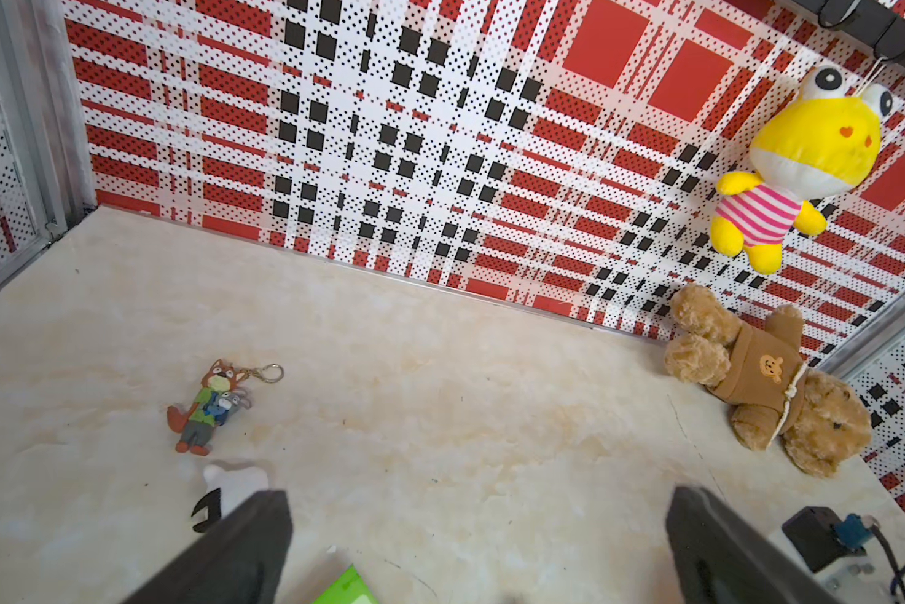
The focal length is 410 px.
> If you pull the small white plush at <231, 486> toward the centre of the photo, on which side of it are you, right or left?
Right.
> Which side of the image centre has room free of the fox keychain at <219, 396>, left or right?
Right.
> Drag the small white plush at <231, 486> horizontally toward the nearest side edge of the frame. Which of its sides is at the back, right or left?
Right.
